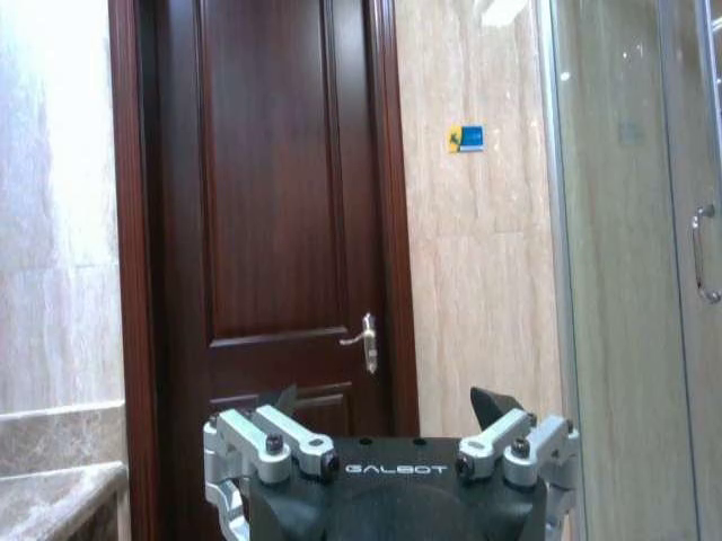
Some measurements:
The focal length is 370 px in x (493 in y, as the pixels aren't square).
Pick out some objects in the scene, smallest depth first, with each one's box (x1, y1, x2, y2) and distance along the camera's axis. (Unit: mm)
- glass shower door: [549, 0, 722, 541], 941 mm
- dark brown wooden door: [157, 0, 393, 539], 1158 mm
- blue and yellow sticker: [447, 125, 484, 153], 1185 mm

